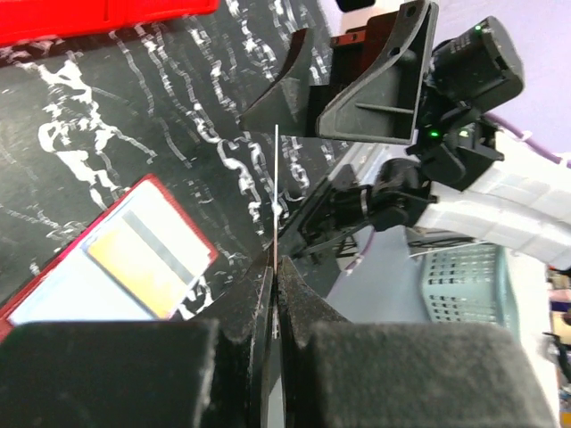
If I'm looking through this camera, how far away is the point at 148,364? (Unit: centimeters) about 3.1 centimeters
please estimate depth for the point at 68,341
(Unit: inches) about 1.3 inches
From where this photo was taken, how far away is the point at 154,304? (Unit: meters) about 0.285 meters
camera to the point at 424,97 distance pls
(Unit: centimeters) about 33.0 centimeters
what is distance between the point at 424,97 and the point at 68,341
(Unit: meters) about 0.358 meters
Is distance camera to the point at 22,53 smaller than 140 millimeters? no
